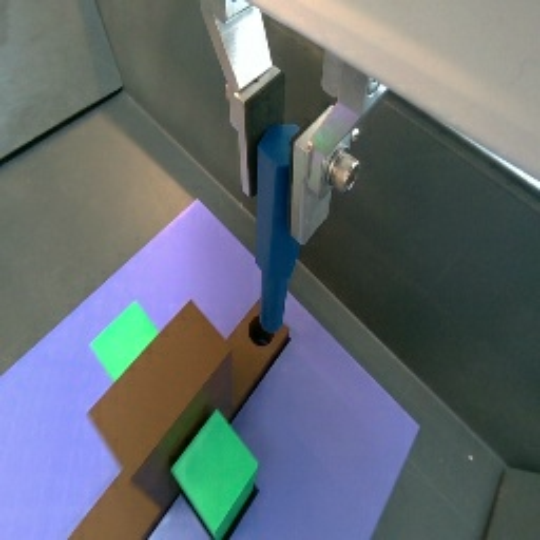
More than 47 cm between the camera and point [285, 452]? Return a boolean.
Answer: False
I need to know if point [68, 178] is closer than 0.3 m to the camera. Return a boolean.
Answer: False
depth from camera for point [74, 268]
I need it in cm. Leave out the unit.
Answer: 32.2
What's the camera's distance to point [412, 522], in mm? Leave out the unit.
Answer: 250
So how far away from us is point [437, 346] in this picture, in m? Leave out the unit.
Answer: 0.280
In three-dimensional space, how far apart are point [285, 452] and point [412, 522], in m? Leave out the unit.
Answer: 0.120
